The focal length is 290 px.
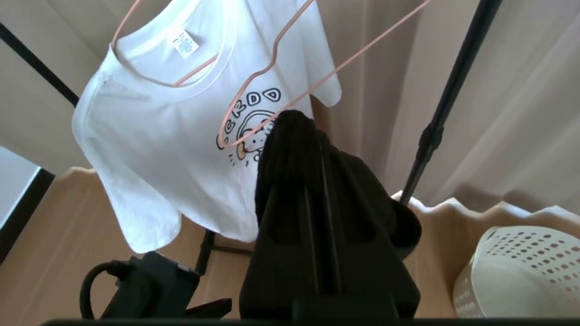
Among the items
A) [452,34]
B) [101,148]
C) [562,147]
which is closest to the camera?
[101,148]

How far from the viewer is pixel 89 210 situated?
1.520m

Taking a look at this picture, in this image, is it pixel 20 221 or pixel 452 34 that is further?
pixel 20 221

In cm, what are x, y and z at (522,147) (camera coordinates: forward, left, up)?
(82.4, -65.5, 4.2)

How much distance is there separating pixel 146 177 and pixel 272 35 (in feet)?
1.017

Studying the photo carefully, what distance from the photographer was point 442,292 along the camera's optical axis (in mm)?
1101

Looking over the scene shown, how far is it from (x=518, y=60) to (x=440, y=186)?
22.94 inches

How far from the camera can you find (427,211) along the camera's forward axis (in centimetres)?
127.6

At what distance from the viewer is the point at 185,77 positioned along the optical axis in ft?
1.432

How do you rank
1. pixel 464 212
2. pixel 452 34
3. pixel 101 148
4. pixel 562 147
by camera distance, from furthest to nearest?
pixel 464 212
pixel 562 147
pixel 452 34
pixel 101 148

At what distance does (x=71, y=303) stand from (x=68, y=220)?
44.1 centimetres

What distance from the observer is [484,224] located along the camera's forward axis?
121.4 centimetres

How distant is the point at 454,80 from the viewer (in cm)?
39.2

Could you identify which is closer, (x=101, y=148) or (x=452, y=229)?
(x=101, y=148)

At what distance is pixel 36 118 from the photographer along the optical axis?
116.6 centimetres

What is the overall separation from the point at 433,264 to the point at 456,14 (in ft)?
3.159

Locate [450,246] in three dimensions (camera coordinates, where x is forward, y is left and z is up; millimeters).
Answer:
(1185, -650, -343)

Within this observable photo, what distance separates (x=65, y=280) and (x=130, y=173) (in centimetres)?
127.3

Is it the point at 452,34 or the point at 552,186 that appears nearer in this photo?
the point at 452,34

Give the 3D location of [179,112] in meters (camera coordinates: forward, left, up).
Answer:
(0.464, 0.173, 0.078)

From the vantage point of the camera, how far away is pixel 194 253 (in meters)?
1.327

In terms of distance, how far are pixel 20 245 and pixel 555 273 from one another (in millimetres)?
2252

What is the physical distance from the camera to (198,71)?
448mm
